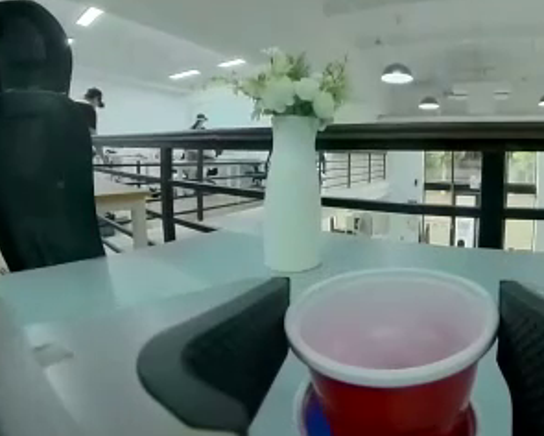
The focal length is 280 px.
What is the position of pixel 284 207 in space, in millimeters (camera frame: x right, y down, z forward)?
(19, -15, 452)

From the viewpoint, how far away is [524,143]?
1.529ft

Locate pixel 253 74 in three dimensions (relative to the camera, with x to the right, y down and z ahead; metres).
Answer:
(-0.038, -0.203, 0.389)

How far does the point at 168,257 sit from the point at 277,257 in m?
0.21

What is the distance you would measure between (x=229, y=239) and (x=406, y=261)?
37.4 centimetres

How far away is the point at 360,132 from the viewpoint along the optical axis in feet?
2.44

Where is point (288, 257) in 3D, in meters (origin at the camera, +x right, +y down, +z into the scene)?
(0.025, 0.063, 0.461)

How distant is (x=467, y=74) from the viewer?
15.305 ft

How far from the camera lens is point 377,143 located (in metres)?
0.73

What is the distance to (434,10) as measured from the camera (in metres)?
3.49

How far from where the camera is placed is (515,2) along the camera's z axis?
249.5 centimetres

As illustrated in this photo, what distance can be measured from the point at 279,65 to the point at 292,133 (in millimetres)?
105

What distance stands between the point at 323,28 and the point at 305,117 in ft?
18.51

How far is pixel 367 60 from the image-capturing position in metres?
5.31

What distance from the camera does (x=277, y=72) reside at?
38.1 centimetres

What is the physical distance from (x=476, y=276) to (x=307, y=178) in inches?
12.54

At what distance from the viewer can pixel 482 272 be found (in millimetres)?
376

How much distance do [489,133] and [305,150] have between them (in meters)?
0.48
